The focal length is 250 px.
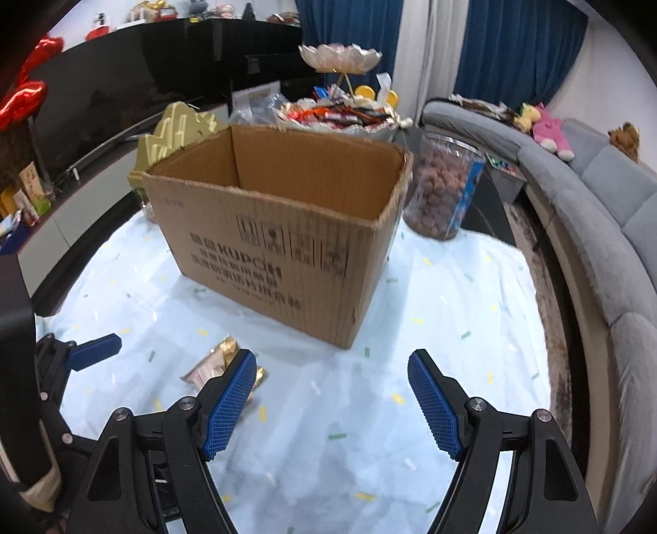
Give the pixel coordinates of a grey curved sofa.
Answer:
[596, 214]

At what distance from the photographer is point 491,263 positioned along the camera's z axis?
334 mm

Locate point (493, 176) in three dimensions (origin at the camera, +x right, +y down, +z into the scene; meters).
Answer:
(1.016, -0.669, 1.261)

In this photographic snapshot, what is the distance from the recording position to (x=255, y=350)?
0.24 metres

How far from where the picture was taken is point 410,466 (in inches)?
6.66

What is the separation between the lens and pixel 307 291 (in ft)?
0.62

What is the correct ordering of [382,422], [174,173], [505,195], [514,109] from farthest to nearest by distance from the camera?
1. [514,109]
2. [505,195]
3. [174,173]
4. [382,422]

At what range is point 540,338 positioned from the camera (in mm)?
253

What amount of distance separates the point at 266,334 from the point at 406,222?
10.56 inches

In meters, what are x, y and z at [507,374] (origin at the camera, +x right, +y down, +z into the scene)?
(0.197, 0.103, 0.222)

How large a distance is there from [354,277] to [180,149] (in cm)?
23.7

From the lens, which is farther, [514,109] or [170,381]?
[514,109]

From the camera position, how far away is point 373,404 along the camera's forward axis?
0.681 feet

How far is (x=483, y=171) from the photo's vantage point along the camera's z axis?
61.0 centimetres

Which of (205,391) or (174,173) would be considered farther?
(174,173)

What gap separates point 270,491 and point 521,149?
79.00 inches

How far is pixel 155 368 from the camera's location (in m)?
0.21

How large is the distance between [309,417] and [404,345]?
119 mm
